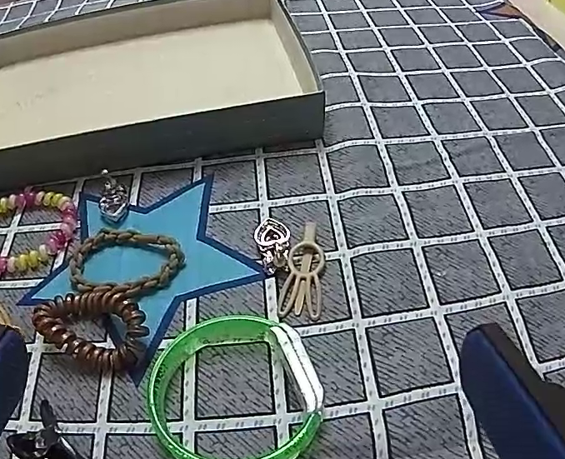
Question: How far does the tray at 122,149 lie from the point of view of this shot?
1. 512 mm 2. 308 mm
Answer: 2.

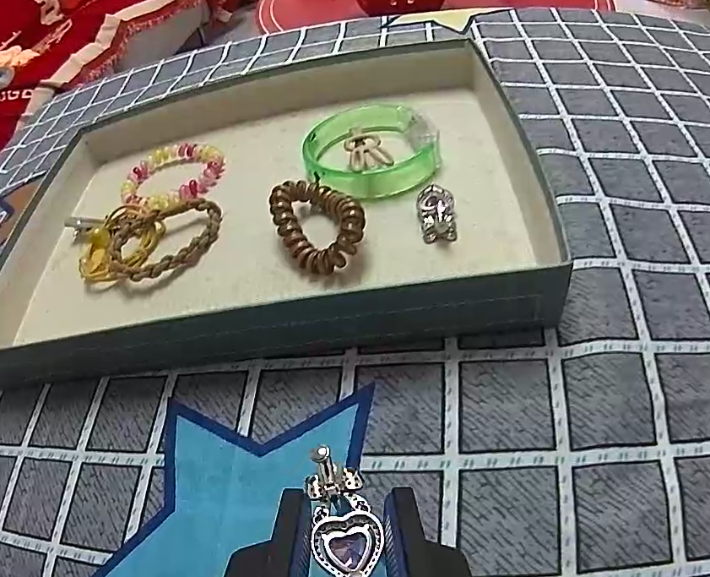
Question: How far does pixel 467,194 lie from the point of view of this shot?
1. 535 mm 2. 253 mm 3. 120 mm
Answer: 2.

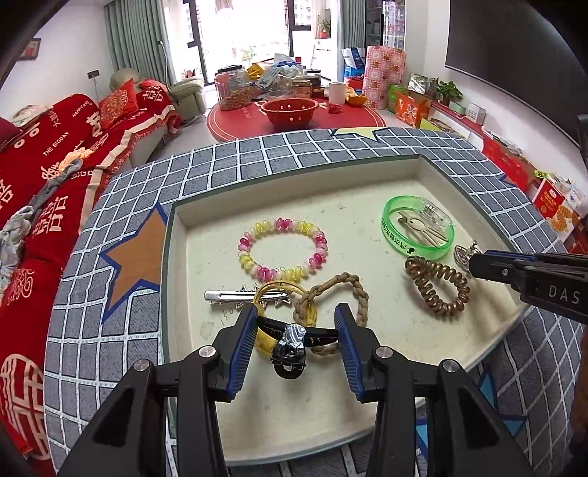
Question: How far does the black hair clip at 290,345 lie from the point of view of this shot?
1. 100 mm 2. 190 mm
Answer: 1.

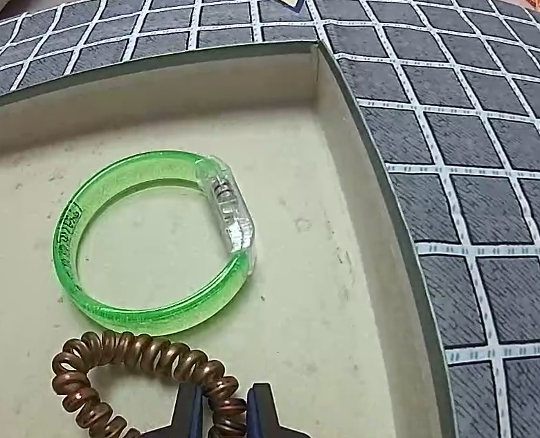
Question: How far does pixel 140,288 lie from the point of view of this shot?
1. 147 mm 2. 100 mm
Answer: 1.

